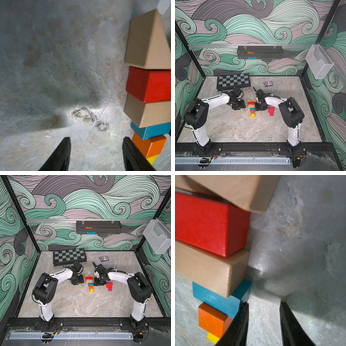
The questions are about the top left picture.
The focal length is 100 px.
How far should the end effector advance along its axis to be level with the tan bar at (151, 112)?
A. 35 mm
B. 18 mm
B. 18 mm
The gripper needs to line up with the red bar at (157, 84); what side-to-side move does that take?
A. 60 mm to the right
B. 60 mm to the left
A. 60 mm to the right
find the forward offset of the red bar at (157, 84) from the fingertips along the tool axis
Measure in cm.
2.2 cm
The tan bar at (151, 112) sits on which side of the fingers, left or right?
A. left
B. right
B. right
